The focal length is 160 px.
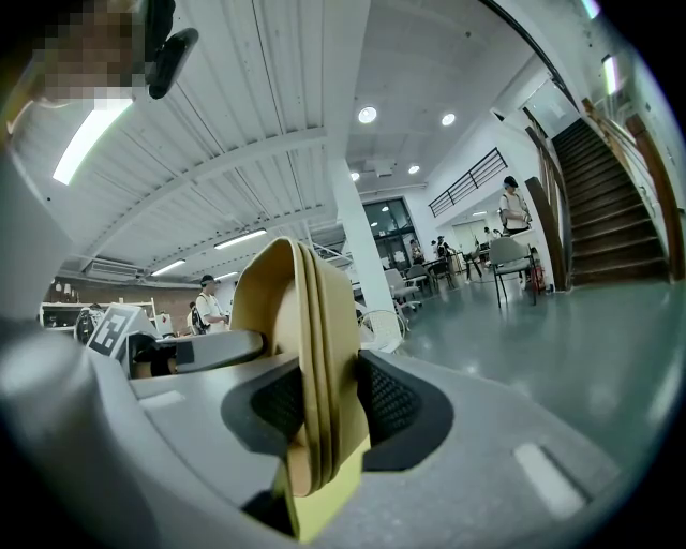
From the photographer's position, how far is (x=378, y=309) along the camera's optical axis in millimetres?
1702

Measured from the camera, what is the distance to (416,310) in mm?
2588

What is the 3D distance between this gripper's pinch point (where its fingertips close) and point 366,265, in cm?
168.2

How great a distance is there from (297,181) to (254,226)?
5.072ft

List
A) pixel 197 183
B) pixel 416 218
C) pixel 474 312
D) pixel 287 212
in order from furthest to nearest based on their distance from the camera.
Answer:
1. pixel 416 218
2. pixel 287 212
3. pixel 474 312
4. pixel 197 183

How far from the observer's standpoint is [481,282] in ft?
9.14

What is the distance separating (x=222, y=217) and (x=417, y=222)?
5.97 m

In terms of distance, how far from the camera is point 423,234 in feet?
18.26

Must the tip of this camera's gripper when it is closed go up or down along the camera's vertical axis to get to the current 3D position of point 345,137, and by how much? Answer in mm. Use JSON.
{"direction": "up", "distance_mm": 1534}

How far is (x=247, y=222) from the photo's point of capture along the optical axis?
10.094 feet

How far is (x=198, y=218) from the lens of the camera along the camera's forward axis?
2295 millimetres

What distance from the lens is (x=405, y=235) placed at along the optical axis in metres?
5.57

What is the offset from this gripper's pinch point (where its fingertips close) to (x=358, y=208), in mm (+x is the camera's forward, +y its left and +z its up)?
(1667, -232, 764)

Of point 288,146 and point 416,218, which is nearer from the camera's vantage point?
point 288,146

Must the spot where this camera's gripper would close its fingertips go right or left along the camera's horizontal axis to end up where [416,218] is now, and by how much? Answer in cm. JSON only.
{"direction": "right", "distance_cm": 290.4}

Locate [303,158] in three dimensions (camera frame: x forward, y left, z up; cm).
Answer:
(194.8, 48.0, 155.4)

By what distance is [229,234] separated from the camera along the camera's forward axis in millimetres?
3209

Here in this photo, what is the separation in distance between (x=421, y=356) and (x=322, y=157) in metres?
2.68

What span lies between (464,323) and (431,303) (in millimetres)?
1126

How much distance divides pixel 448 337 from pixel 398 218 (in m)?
5.03

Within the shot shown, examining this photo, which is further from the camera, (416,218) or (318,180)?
(416,218)

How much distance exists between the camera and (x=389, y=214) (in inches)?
220.27

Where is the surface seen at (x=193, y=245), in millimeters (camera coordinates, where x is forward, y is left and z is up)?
(3037, 3416, 608)

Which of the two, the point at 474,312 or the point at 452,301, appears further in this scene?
the point at 452,301

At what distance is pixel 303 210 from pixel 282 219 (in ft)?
1.63

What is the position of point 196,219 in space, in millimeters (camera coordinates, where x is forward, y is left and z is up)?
(2291, 2554, 928)

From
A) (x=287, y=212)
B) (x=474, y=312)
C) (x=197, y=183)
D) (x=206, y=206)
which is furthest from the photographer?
(x=287, y=212)
